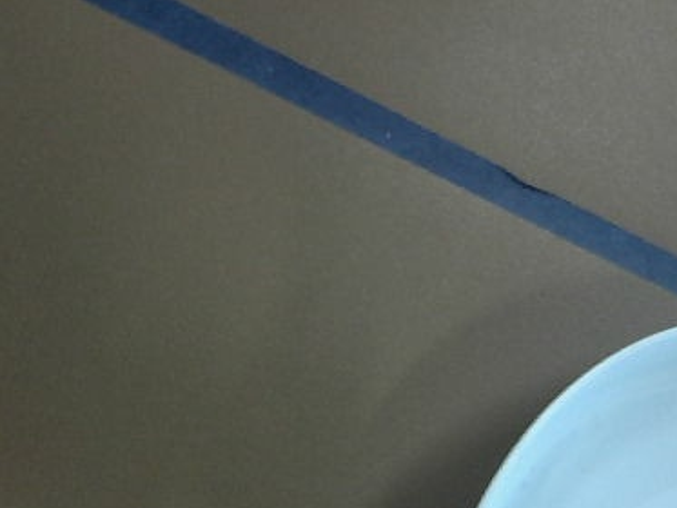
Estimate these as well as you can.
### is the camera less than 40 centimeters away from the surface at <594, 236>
Yes

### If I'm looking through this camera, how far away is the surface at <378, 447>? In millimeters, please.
187 millimeters

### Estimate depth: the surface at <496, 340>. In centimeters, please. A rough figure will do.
20 centimeters

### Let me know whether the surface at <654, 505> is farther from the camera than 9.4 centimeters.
Yes

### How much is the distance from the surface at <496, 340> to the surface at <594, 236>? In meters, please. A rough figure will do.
0.04 meters

